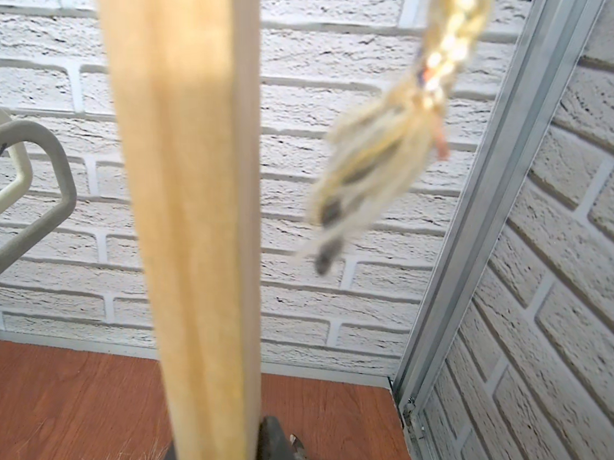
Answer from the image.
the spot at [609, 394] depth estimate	12 inches.
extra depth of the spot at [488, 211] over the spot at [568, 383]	3 inches.
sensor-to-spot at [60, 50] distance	13 inches.
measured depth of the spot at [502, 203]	16 inches.
